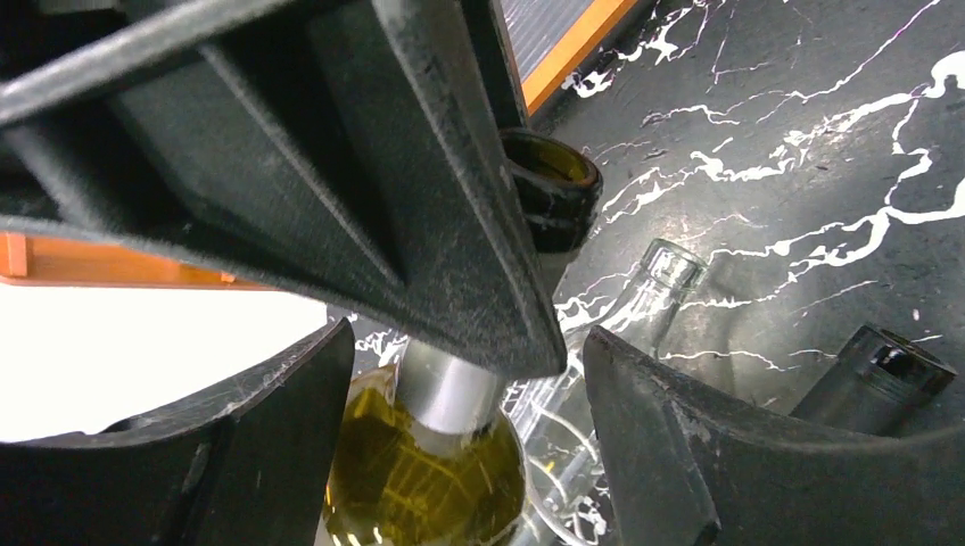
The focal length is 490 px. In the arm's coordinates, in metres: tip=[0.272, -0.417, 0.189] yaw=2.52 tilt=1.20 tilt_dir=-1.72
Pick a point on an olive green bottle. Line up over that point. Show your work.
Olive green bottle: pixel (427, 478)
Going straight down, the gripper lands at: (712, 333)
Offset right in the picture ≈ 0.011 m (as if seen from straight overhead; perspective puts the point's pixel left of the landing spot)
Offset up in the picture ≈ -0.035 m
Picture right, in the arm's axes = (cos(yaw), sin(yaw)) = (cos(2.52), sin(2.52)) = (-0.813, 0.582)
Picture up, in the arm's axes = (-sin(yaw), cos(yaw)) = (-0.582, -0.813)
Move = offset right × picture right + offset up × picture up = 0.011 × (-0.813, 0.582) + (-0.035) × (-0.582, -0.813) = (0.011, 0.035) m
Goal = tip + move = (0.272, -0.417) + (0.011, 0.035) = (0.283, -0.382) m
Distance to move = √(0.011² + 0.035²) = 0.037 m
Lined up already (within 0.02 m)? 0.037 ≥ 0.02, so no
